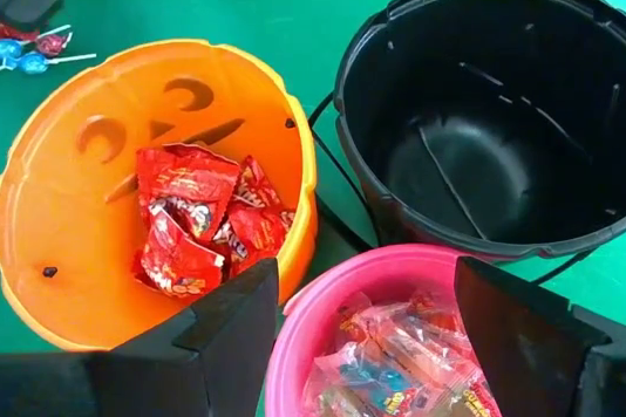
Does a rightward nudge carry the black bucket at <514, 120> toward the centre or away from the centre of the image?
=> Away from the centre
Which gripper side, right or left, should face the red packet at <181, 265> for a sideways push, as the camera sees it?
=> Left
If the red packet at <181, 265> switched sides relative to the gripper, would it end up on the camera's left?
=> No
